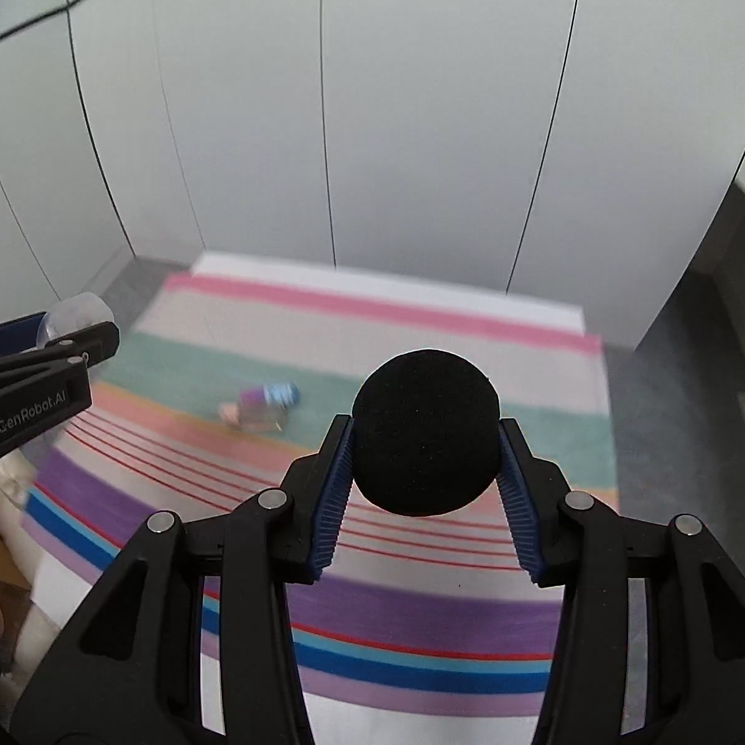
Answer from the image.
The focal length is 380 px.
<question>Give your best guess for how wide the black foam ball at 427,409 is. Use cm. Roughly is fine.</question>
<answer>4 cm.</answer>
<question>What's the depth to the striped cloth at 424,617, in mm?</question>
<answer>237 mm.</answer>
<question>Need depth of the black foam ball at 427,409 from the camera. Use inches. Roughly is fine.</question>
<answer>4 in.</answer>
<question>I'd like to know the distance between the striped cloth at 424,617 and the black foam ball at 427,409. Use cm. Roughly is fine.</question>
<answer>24 cm.</answer>
